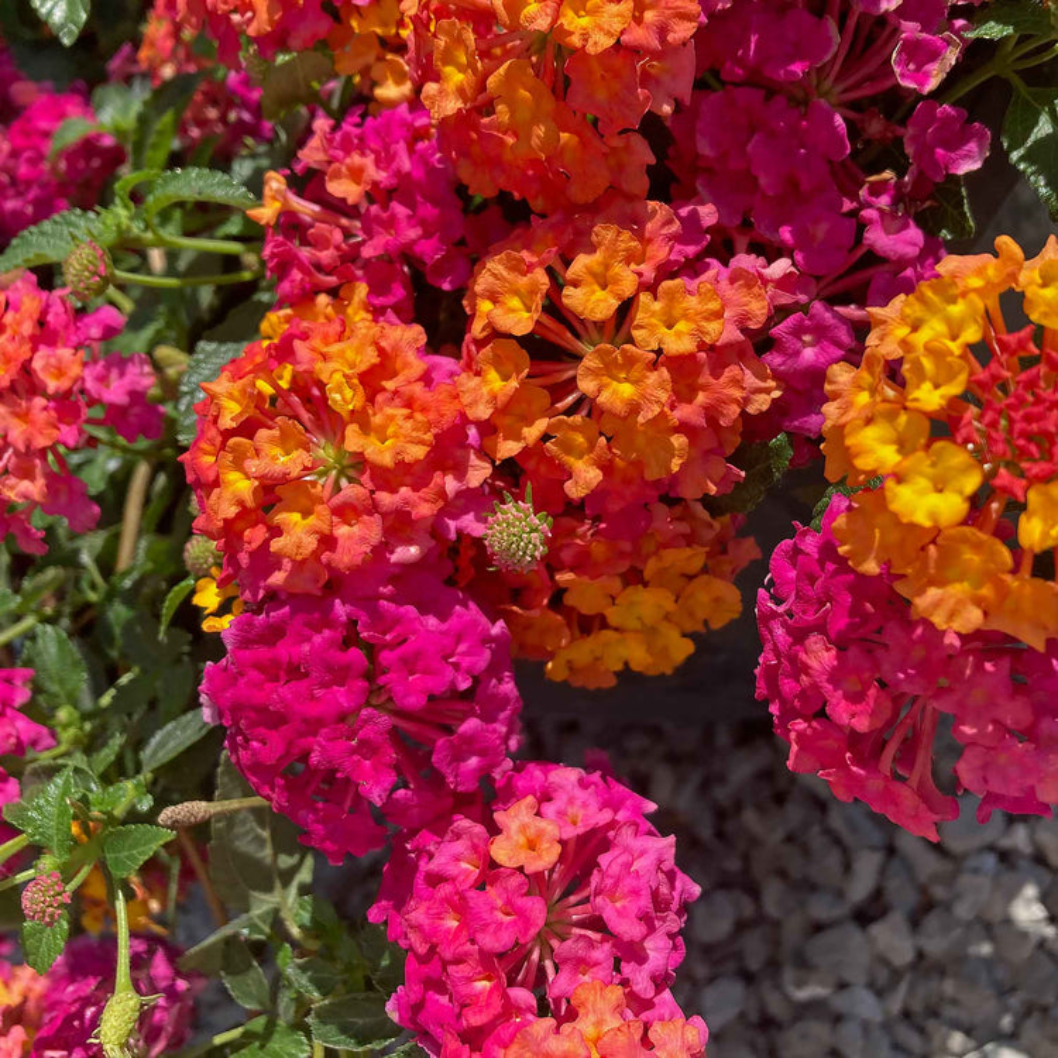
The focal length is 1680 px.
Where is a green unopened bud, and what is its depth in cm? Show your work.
Position in the image: (517, 535)
Opposite edges: (515, 572), (519, 500)
Size in the image = √((519 − 515)² + (572 − 500)²) = 72 px
Physical size ≈ 1.0 cm
Depth = focal length × physical size ÷ size in the image = 1680 × 1.0 ÷ 72 = 23.3 cm
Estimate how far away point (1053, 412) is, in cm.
20.1
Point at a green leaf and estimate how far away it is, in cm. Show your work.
Position in the image: (196, 191)
Opposite edges: (147, 196), (246, 189)
Size in the image = √((246 − 147)² + (196 − 189)²) = 99 px
Physical size ≈ 1.6 cm
Depth = focal length × physical size ÷ size in the image = 1680 × 1.6 ÷ 99 = 27.2 cm
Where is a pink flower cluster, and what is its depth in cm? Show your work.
Position in the image: (366, 706)
Opposite edges: (227, 728), (512, 677)
Size in the image = √((512 − 227)² + (728 − 677)²) = 290 px
Physical size ≈ 4.0 cm
Depth = focal length × physical size ÷ size in the image = 1680 × 4.0 ÷ 290 = 23.2 cm
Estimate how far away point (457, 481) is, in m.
0.237
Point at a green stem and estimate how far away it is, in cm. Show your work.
Position in the image: (188, 280)
Opposite edges: (114, 278), (260, 277)
Size in the image = √((260 − 114)² + (278 − 277)²) = 146 px
Physical size ≈ 2.5 cm
Depth = focal length × physical size ÷ size in the image = 1680 × 2.5 ÷ 146 = 28.8 cm
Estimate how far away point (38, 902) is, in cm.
24.2
